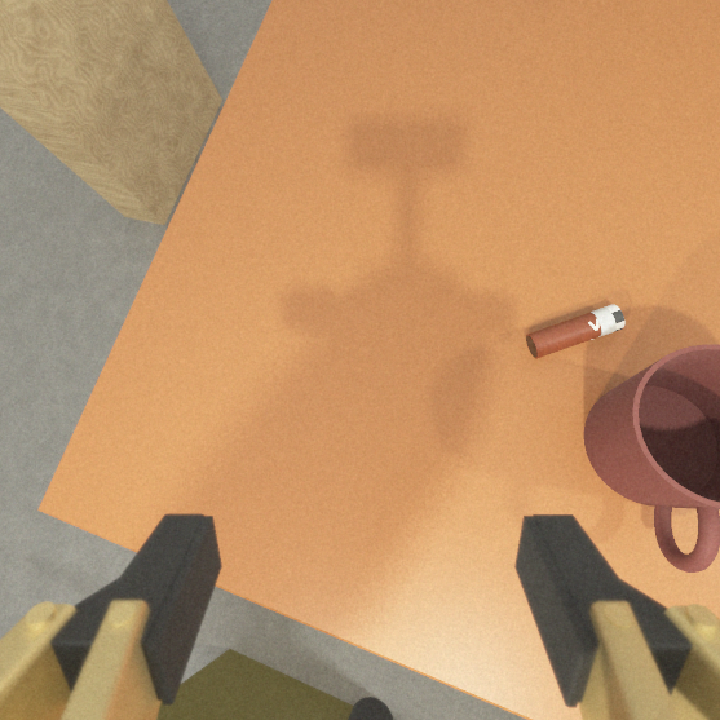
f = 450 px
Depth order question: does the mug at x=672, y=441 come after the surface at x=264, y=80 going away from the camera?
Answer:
nope
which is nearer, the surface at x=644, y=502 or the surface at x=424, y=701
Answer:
the surface at x=644, y=502
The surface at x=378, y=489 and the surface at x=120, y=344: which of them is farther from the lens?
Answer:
the surface at x=120, y=344
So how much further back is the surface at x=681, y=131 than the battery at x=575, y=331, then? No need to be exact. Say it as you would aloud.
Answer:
fifty-four millimetres
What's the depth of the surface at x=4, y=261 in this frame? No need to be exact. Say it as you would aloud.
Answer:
one thousand four hundred six millimetres
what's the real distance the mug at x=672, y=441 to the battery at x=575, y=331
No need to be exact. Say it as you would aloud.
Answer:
one hundred four millimetres
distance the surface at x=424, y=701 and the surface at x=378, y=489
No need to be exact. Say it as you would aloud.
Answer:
seven hundred eighty-six millimetres
